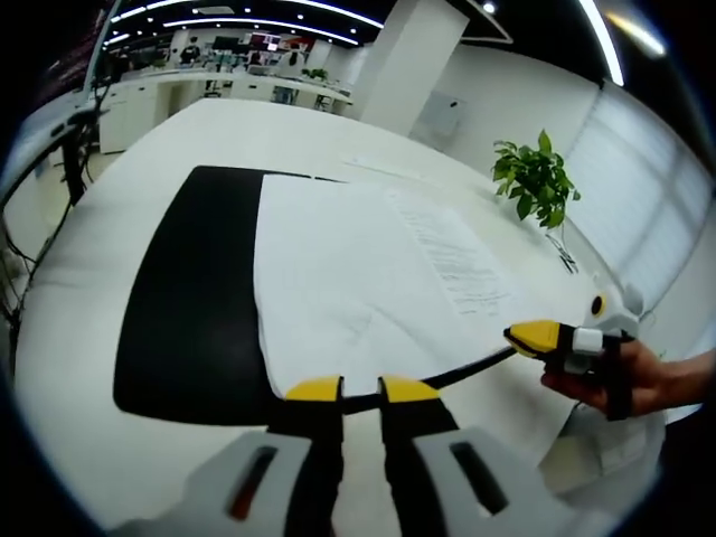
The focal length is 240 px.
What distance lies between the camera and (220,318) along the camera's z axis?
14.6 centimetres

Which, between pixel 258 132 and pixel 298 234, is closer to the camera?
pixel 298 234

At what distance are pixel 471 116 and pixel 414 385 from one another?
3.392 meters

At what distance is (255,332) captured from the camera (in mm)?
150

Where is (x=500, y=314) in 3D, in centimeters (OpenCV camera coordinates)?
(17.9, 5.9, 26.0)

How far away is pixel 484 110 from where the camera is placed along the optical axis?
2.196 m

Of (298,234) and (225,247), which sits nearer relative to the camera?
(225,247)

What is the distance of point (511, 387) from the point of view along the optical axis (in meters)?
0.195

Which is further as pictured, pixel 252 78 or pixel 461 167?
pixel 252 78

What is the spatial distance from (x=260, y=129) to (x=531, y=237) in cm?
95.3

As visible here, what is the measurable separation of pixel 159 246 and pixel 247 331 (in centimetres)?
12.4

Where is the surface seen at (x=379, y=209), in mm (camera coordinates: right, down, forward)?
(27, -84, 328)

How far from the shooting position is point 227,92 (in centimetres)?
376.0

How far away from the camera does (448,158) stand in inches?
44.56

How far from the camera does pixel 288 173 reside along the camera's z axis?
1.070 ft

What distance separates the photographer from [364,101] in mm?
2295

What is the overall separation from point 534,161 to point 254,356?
1.006 metres
